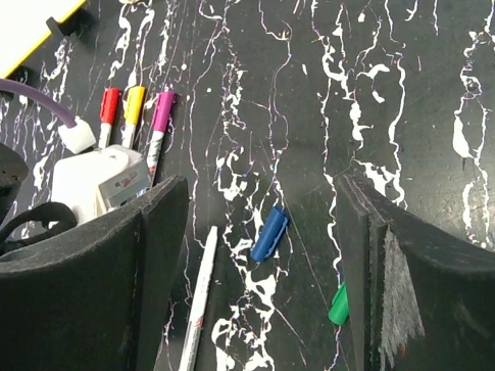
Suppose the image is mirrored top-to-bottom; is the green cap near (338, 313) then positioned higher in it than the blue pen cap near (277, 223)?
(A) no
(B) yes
B
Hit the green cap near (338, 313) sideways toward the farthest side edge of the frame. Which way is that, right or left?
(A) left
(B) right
A
